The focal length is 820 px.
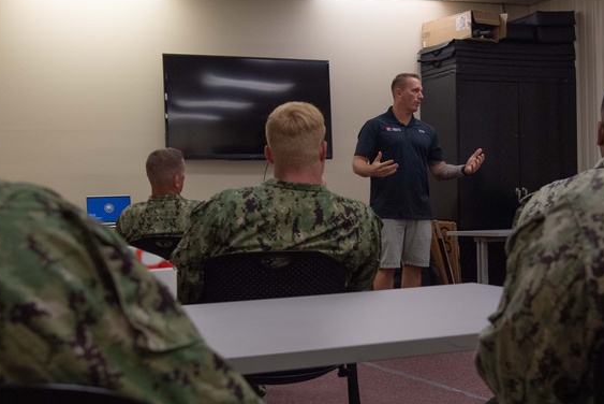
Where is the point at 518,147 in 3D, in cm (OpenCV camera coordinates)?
(183, -46, 691)

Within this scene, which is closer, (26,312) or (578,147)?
(26,312)

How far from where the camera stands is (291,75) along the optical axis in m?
6.83

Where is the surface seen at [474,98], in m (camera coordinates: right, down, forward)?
(1.42, -0.85, 6.74)

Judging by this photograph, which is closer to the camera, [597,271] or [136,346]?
[136,346]

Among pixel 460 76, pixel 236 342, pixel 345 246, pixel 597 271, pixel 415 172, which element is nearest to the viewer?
pixel 597 271

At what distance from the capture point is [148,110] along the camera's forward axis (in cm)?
658

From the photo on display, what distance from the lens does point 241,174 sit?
6.80 meters

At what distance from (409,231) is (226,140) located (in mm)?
1897

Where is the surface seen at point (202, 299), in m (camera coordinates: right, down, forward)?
(-0.28, 0.27, 2.34)

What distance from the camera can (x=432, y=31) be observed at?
23.1 ft

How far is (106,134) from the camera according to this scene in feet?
21.2

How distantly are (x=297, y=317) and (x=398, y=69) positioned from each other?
5.85m

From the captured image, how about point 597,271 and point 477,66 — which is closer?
point 597,271

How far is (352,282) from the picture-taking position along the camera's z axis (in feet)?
8.03

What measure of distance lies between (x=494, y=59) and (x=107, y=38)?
307 cm

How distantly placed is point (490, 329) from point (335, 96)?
6.10 m

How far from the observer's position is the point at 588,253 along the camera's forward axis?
0.90 metres

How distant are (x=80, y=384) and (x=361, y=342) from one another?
0.59 metres

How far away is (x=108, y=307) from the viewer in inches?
29.2

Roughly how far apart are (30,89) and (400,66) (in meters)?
3.04

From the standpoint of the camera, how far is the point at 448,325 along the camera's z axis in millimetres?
1421

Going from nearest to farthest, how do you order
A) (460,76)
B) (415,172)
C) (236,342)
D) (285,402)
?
(236,342)
(285,402)
(415,172)
(460,76)
